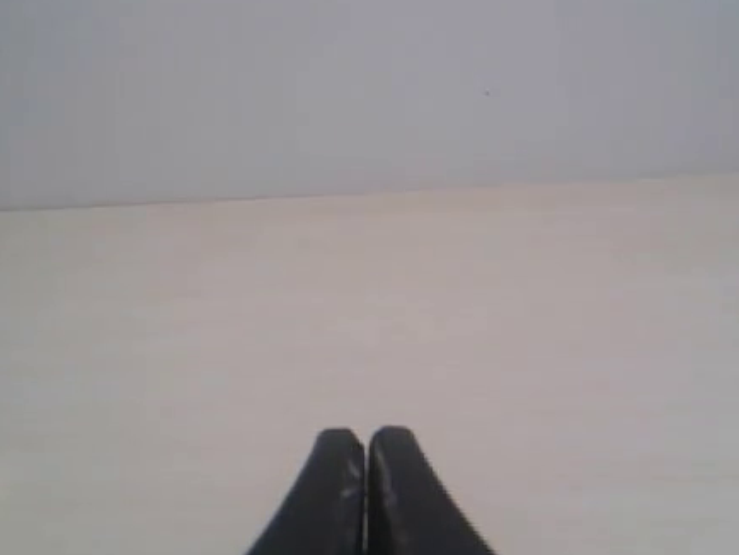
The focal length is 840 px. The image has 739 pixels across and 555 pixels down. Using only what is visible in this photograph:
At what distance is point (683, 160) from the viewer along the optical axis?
2.274ft

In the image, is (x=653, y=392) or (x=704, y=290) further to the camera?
(x=704, y=290)

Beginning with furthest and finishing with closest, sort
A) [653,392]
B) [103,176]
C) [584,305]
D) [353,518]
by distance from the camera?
[103,176]
[584,305]
[653,392]
[353,518]

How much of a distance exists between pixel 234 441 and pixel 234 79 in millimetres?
322

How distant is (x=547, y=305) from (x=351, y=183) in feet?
0.739

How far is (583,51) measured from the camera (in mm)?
638

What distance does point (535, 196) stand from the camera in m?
0.683

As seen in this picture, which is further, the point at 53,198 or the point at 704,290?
the point at 53,198

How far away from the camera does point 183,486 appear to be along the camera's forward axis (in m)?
0.411

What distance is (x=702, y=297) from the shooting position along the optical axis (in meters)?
0.544

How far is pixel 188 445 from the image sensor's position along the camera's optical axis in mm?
436

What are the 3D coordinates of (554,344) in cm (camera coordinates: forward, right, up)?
(50.3, 11.0, -4.0)

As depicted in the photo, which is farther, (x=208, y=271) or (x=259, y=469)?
(x=208, y=271)

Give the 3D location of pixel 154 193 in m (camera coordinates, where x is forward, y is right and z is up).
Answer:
(0.703, -0.181, 0.071)

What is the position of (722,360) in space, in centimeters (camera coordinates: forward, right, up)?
(48.7, 20.2, -4.7)

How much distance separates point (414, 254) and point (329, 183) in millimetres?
129

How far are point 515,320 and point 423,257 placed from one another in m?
0.099

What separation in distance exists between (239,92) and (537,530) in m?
0.416

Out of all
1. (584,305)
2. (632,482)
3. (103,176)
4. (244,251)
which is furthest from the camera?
(103,176)

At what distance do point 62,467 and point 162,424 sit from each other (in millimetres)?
53

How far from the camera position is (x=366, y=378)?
1.570 feet

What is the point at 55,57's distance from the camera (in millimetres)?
640

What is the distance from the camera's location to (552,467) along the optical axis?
16.33 inches
